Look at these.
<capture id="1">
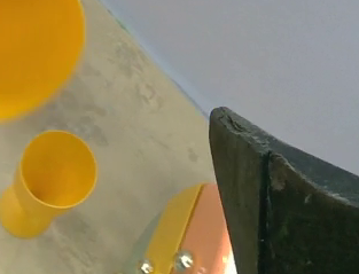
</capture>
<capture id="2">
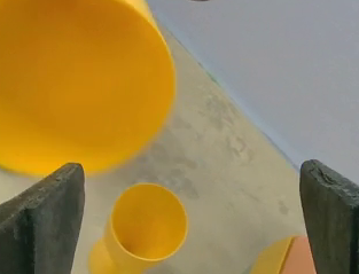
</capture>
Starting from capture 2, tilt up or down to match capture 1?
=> Down.
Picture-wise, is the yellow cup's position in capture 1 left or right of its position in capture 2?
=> Left.
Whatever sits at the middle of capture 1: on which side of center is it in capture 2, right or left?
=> Right.
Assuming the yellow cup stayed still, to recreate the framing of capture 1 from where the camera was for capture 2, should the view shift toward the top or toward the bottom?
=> Toward the bottom.
